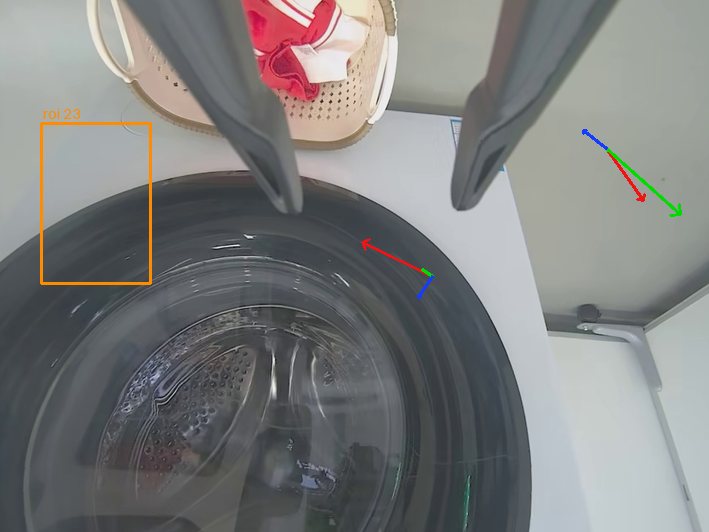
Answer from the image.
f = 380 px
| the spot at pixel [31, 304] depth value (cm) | 34 |
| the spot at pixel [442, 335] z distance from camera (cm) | 36 |
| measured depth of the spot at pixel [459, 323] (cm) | 37 |
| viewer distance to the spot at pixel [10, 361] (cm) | 32 |
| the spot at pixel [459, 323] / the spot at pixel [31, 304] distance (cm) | 38 |
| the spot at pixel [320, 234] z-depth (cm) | 40 |
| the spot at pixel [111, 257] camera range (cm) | 37 |
